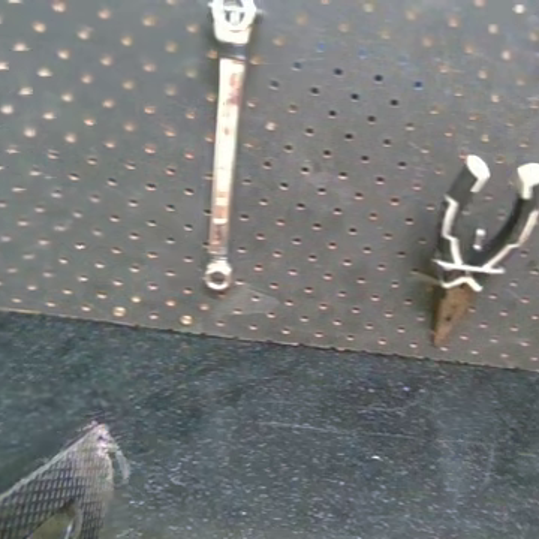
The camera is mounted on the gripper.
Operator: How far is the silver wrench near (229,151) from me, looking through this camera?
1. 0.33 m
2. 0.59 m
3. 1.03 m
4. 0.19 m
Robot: 1. 0.33 m
